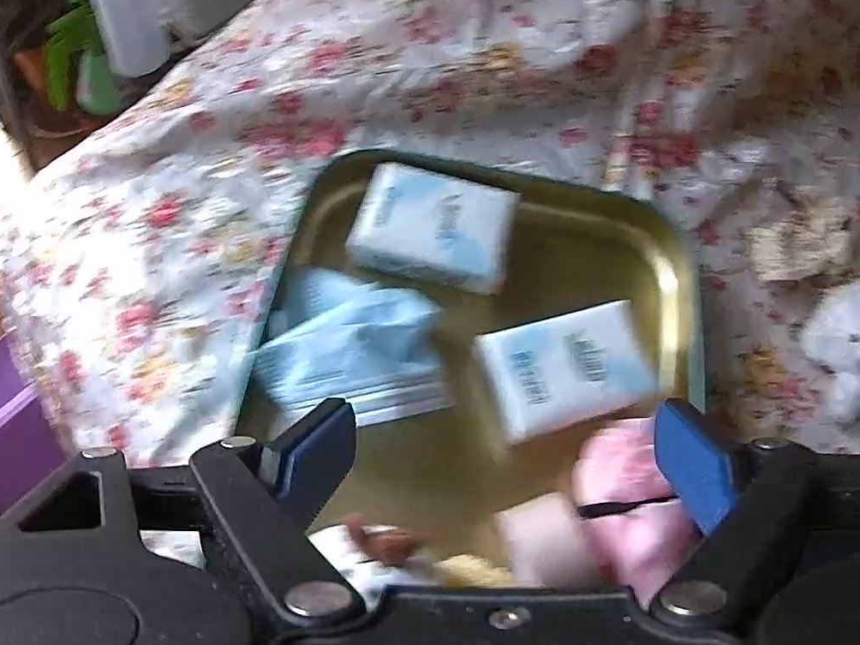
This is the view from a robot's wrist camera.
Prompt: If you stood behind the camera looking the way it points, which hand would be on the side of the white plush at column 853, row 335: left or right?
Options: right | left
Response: right

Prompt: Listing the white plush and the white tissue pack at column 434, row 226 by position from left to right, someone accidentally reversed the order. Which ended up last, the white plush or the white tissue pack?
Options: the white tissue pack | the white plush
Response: the white tissue pack

